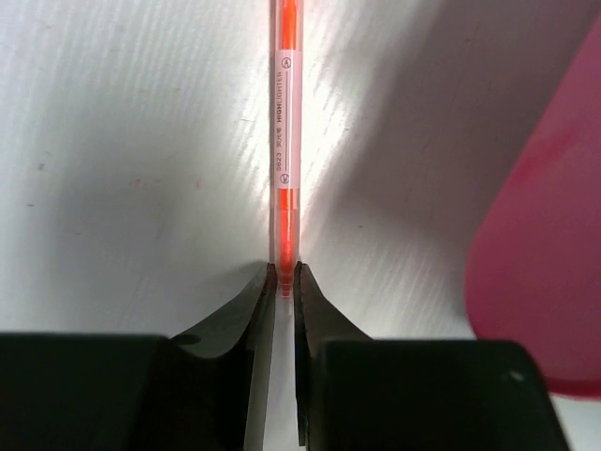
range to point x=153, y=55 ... 0.125 meters
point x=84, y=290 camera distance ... 0.136 meters
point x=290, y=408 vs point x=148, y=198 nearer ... point x=148, y=198
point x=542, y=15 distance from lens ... 0.153 meters
